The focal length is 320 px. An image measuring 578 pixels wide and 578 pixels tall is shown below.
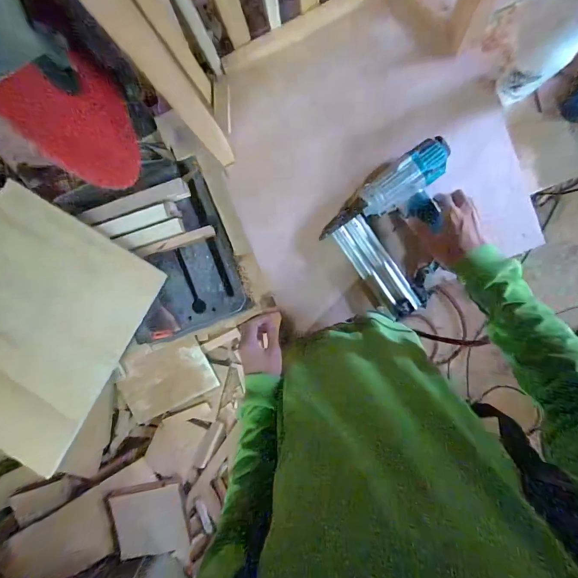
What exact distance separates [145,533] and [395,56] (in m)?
1.709

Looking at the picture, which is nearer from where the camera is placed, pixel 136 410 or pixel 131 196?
pixel 131 196

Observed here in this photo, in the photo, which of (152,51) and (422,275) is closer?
(152,51)

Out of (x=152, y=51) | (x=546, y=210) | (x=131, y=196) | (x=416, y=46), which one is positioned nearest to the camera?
(x=152, y=51)

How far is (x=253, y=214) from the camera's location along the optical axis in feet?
1.990

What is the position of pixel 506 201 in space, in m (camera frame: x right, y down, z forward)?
(0.378, -0.152, 0.554)

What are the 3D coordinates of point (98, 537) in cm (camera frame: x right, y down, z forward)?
(-77.2, 100.4, 128.8)

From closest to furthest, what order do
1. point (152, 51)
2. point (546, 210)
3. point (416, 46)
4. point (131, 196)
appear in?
point (152, 51) < point (416, 46) < point (131, 196) < point (546, 210)

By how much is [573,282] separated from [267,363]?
132.9cm

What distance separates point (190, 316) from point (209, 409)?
80.7cm

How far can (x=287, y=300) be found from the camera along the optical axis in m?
0.623

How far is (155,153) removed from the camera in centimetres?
61.2

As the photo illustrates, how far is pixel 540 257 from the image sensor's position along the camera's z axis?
4.132 feet

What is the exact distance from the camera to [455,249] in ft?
1.484

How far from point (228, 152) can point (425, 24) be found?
0.382 meters

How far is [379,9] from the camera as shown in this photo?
0.512 meters

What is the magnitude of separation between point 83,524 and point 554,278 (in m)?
2.124

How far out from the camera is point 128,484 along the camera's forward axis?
4.193ft

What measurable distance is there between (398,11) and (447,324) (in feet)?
3.564

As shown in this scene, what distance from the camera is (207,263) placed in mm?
635

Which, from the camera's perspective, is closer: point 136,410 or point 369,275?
point 369,275

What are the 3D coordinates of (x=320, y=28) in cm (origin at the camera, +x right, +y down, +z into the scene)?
(5.3, -43.7, 53.1)

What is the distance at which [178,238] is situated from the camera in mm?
618
